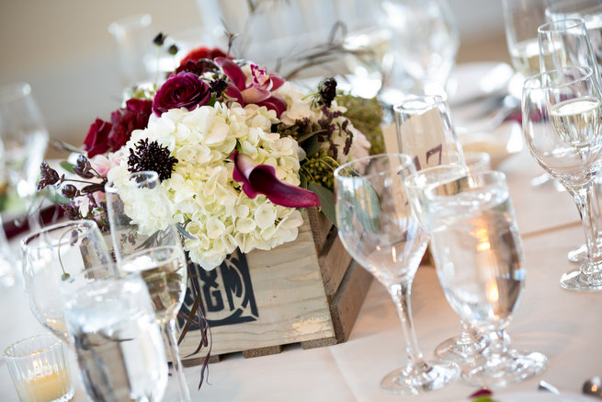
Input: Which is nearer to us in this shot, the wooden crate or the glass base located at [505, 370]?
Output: glass base
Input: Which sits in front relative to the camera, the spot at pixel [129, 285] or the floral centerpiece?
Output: spot at pixel [129, 285]
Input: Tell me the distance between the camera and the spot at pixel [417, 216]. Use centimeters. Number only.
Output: 87.9
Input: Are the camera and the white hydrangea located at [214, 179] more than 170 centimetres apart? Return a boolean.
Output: false
